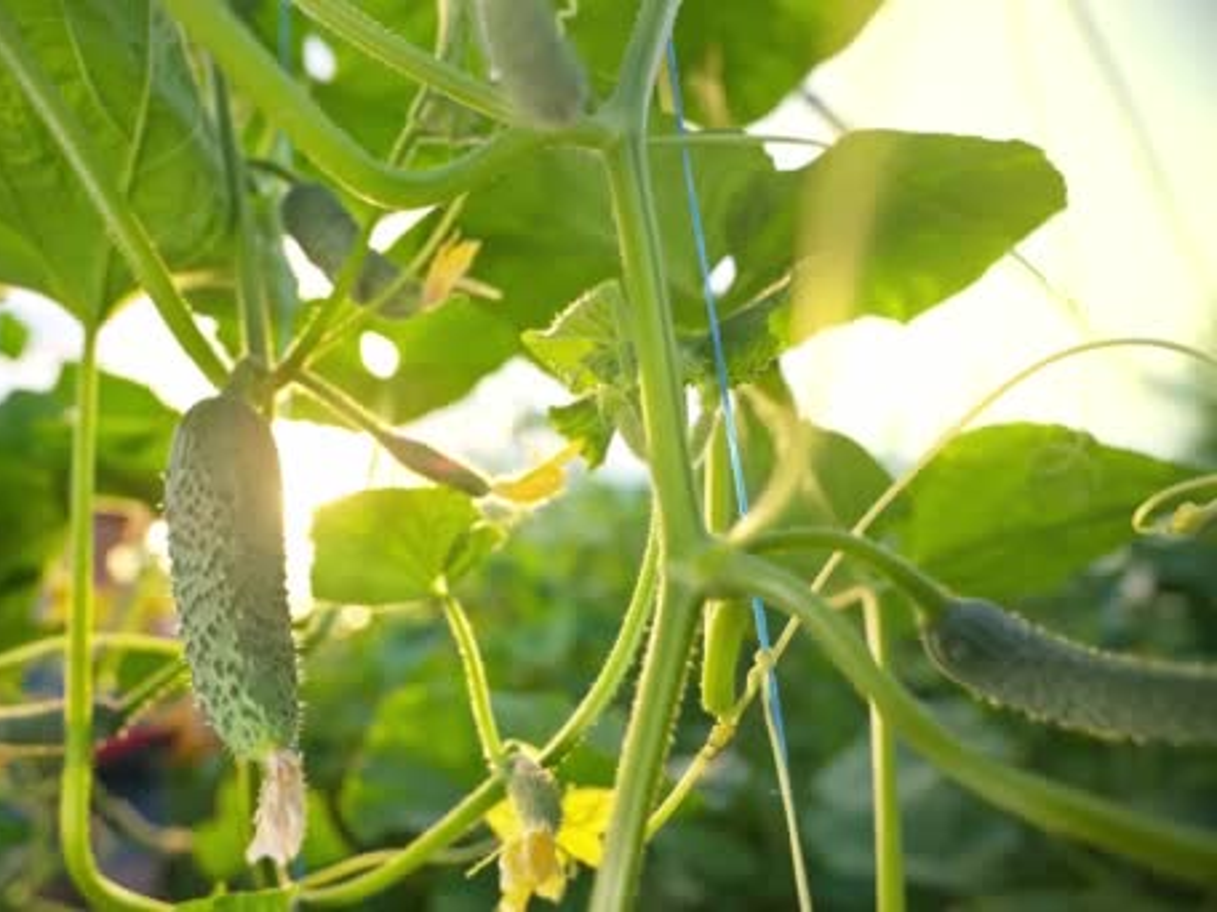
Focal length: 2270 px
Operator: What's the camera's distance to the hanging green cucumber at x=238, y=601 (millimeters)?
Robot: about 432 mm
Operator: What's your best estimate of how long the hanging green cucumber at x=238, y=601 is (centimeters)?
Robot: about 9.0 cm
